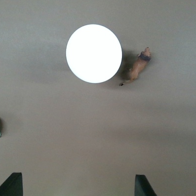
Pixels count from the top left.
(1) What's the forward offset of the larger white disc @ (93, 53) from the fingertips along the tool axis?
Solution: approximately 237 millimetres
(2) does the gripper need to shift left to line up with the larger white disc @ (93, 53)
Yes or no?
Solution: no
